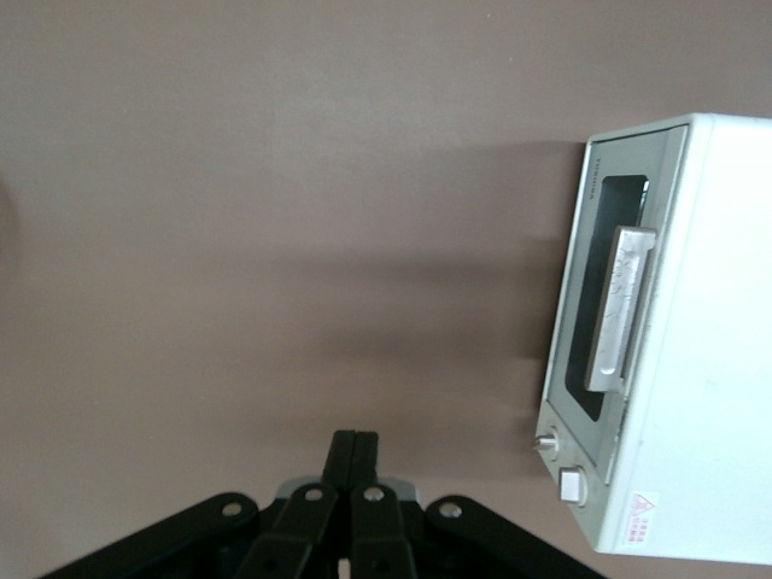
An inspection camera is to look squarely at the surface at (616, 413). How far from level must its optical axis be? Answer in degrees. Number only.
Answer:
0
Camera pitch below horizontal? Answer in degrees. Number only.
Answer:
77
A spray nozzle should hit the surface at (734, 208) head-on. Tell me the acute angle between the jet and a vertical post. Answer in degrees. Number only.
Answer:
1
